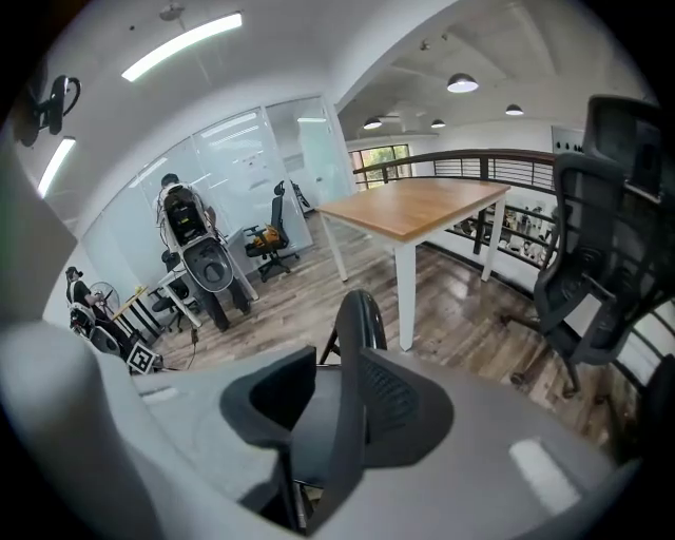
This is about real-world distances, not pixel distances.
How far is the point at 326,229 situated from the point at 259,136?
1.983 meters

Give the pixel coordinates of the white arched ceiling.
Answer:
[347,41]

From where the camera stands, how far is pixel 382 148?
220.92 inches

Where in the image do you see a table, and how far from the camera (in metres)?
(412,210), 0.565 metres

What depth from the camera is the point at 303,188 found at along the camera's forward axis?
472.6 centimetres

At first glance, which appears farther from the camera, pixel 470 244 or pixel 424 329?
pixel 470 244

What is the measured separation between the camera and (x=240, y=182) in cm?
194.1

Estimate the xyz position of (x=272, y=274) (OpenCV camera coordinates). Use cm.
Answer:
(-96.9, 7.0, 218.3)

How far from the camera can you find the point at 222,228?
6.742 feet

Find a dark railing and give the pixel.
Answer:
(464, 160)

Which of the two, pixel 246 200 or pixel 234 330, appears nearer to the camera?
pixel 234 330

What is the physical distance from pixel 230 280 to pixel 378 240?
1.818 m

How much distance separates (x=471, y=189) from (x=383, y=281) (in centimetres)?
99.4

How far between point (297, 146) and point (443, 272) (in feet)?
17.435

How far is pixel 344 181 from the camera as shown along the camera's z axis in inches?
102.03

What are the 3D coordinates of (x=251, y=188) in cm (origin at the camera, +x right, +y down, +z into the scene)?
(-131.4, -121.7, 203.0)

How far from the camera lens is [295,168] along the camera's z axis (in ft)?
14.436

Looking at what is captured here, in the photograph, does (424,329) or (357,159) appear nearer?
(424,329)

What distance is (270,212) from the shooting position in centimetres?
226.7

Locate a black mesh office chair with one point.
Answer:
(601, 264)

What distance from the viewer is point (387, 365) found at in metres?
0.076
